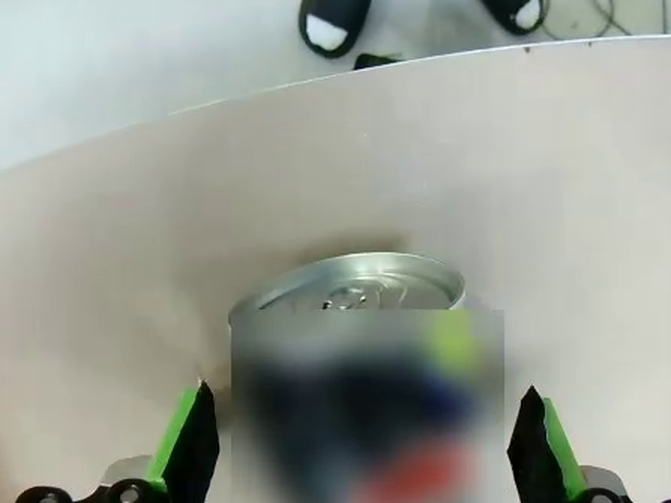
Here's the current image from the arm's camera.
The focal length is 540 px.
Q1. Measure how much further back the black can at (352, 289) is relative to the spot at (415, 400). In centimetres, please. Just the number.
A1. 2.8

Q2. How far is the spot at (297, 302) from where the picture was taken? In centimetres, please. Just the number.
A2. 13.3

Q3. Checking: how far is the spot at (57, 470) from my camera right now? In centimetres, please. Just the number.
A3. 14.5

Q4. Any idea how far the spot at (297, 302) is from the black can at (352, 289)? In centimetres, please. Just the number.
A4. 1.4

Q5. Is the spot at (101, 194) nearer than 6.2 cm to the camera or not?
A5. no

